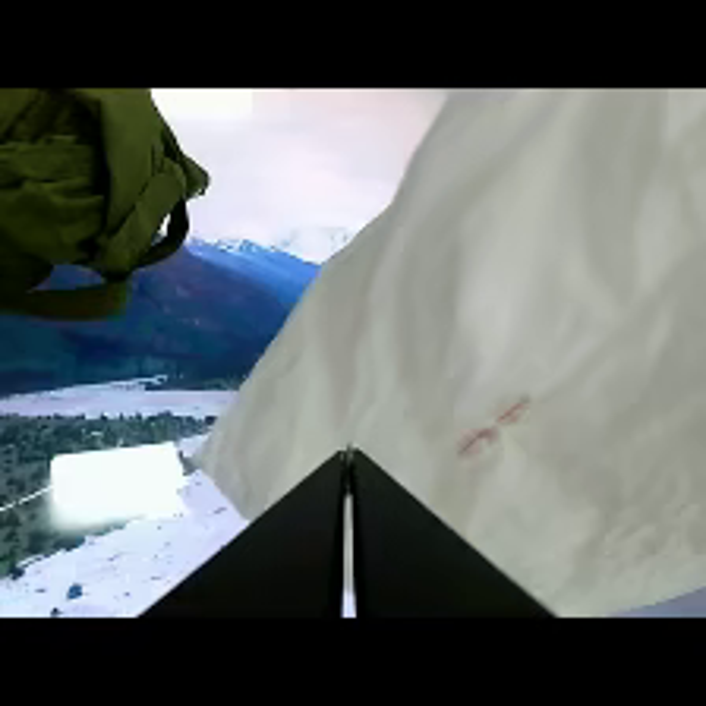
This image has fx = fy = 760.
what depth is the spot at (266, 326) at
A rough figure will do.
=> 77 cm
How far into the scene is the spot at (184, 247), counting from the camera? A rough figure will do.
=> 77 cm
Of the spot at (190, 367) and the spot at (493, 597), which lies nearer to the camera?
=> The spot at (493, 597)
